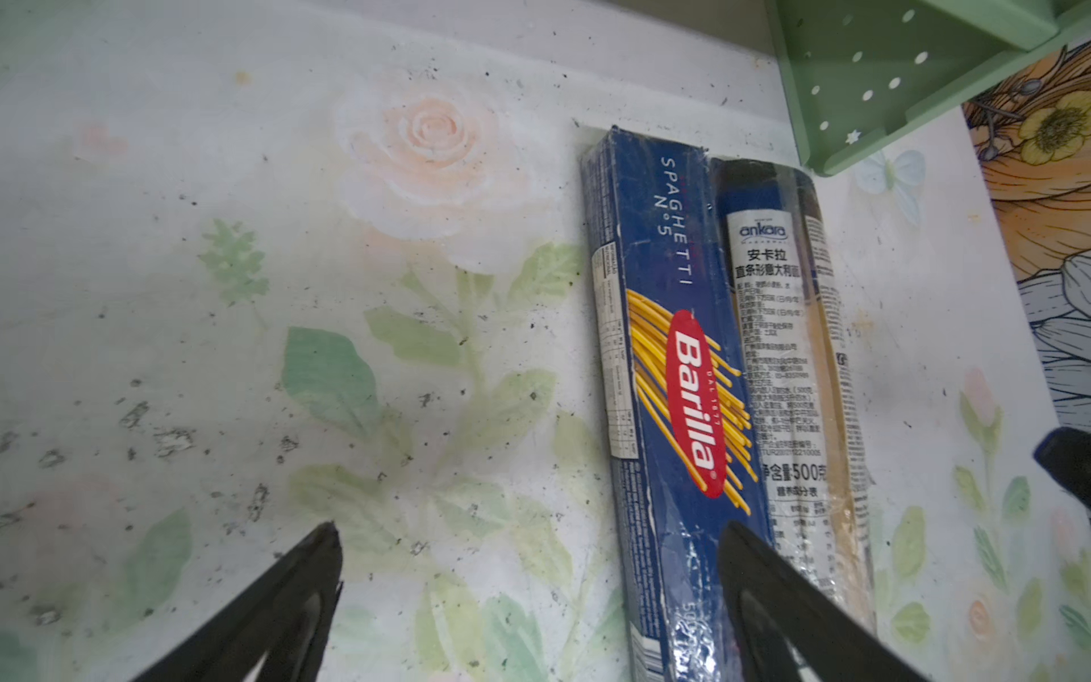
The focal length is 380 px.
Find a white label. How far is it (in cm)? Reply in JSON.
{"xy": [604, 261], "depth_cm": 19.5}
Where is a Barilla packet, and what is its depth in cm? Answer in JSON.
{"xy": [683, 448], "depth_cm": 17.7}
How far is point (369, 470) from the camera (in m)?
0.157
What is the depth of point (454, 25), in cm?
21.1
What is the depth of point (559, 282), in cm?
20.0
